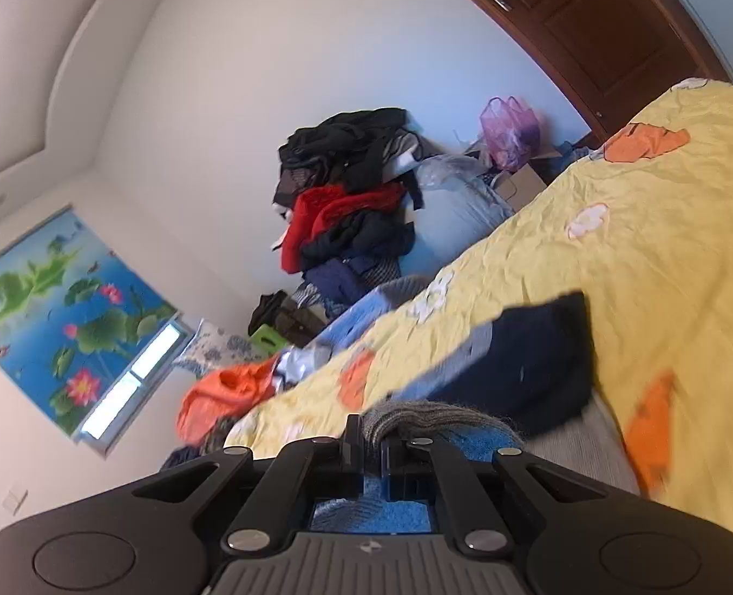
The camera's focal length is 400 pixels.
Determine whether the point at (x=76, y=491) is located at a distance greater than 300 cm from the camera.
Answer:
No.
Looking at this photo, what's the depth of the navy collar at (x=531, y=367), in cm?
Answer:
About 32.3 cm.
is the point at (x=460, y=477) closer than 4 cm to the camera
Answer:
No.
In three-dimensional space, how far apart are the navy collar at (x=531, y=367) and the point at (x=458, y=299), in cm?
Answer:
I get 25.6 cm.
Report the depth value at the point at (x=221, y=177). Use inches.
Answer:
Looks like 102.7 in.
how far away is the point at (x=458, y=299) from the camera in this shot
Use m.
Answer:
Depth: 0.573 m.
